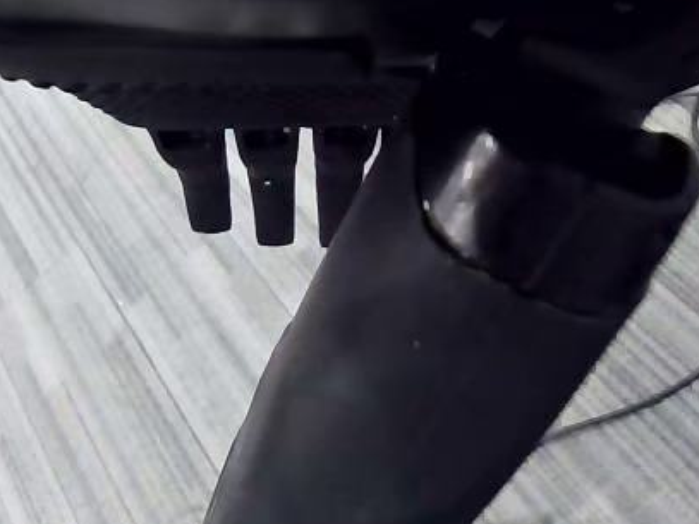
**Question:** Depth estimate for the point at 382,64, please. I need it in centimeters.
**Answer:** Maybe 6.1 cm.

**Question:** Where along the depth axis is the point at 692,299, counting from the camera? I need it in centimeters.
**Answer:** The camera is 58.3 cm from the point at 692,299.

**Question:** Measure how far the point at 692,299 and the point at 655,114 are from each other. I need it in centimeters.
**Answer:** Approximately 23.4 cm.

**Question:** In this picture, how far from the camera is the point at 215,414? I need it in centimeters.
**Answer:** 73.3 cm or so.

